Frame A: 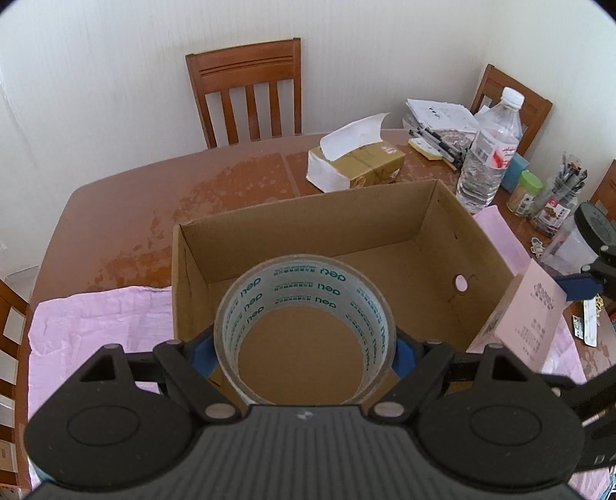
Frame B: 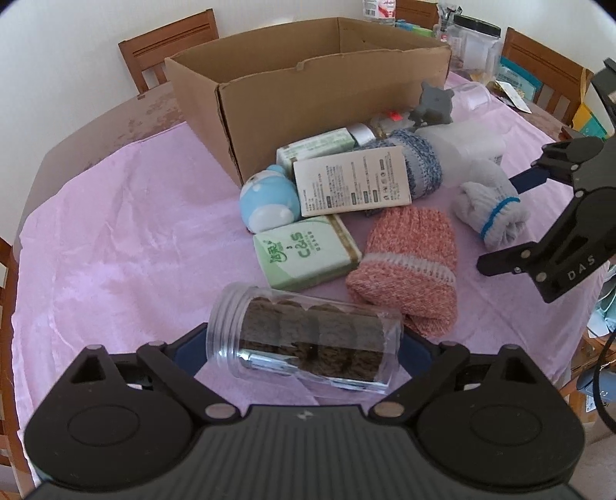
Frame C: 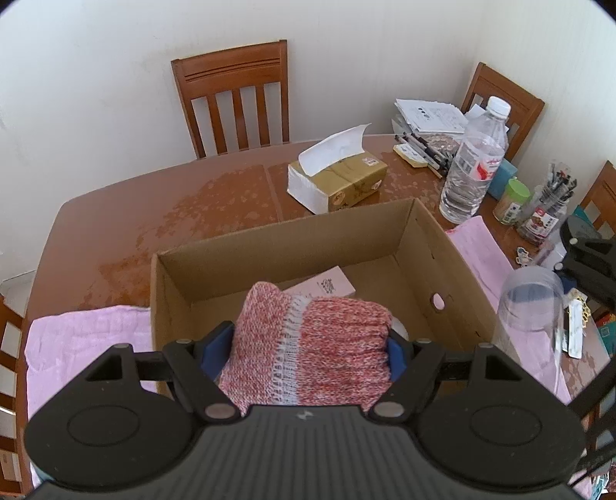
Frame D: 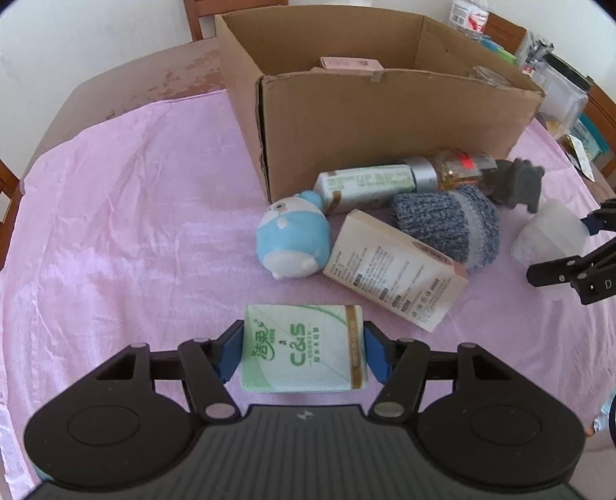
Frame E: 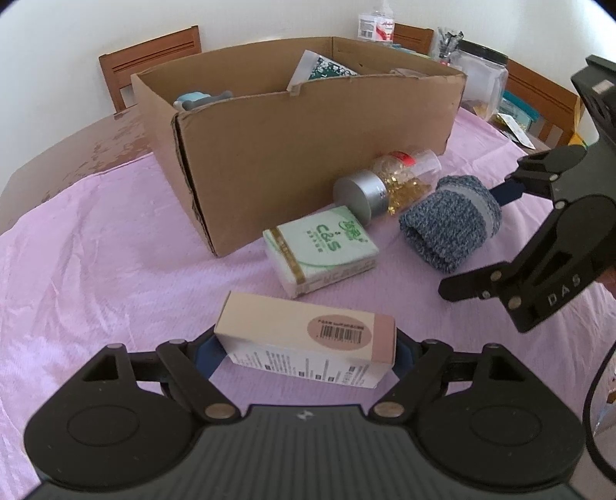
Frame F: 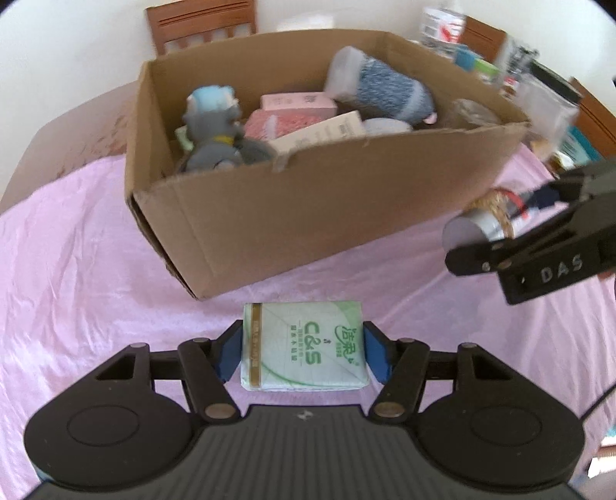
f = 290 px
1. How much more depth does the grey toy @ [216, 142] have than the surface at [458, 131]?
41 mm.
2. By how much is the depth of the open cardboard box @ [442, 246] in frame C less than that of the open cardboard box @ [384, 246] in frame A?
91 mm.
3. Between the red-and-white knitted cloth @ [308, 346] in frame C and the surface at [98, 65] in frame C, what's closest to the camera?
The red-and-white knitted cloth @ [308, 346] in frame C.
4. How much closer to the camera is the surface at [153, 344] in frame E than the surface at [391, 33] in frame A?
668 mm.
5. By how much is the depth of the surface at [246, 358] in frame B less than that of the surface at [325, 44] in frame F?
141 mm.
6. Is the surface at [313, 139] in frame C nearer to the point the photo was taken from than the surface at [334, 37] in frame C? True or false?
False.
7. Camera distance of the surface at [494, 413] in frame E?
48 mm.
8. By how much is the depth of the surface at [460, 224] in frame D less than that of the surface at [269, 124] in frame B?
45 mm.
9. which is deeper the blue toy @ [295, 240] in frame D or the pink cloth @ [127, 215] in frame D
The pink cloth.
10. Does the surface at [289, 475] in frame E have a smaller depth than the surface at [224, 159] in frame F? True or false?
True.
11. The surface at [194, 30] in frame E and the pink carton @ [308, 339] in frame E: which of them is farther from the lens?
The surface at [194, 30] in frame E.
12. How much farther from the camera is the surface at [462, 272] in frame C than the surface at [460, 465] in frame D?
217 mm.
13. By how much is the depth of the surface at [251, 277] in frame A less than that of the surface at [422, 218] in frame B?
41 mm.
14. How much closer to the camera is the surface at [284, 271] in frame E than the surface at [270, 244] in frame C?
127 mm.
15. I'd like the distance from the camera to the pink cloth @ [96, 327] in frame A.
285 mm.
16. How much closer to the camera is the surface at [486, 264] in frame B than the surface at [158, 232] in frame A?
216 mm.
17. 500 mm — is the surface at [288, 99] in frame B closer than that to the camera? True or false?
True.
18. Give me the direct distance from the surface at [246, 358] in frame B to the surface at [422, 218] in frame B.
137 mm.
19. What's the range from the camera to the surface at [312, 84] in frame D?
131 mm.
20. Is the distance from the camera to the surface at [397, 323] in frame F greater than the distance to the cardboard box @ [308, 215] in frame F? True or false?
True.
